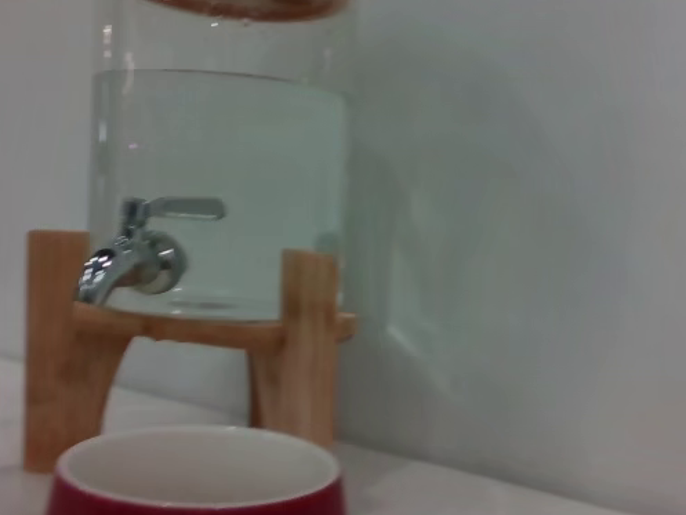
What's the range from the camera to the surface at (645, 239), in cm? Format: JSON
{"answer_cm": 48.4}
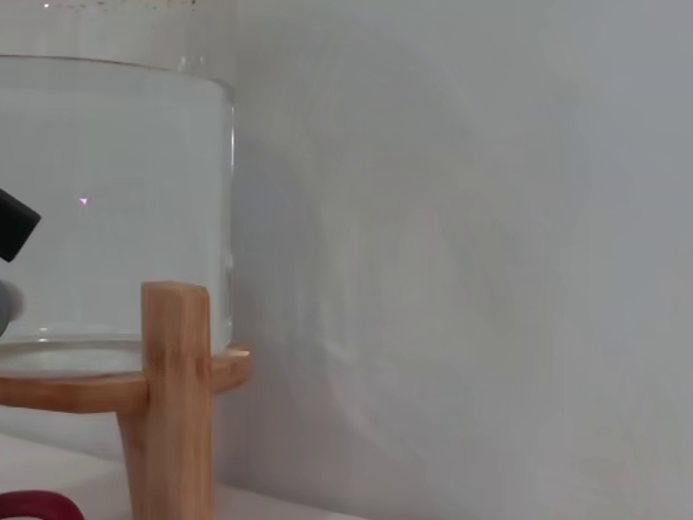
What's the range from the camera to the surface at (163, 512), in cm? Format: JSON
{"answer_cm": 34.8}
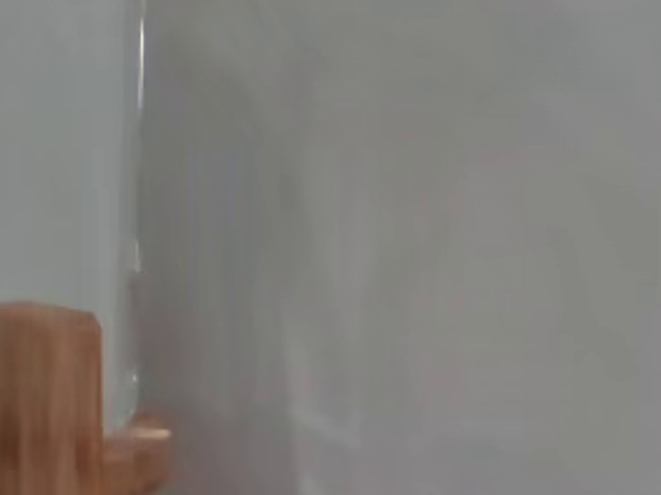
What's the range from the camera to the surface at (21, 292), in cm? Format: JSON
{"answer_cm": 36.6}
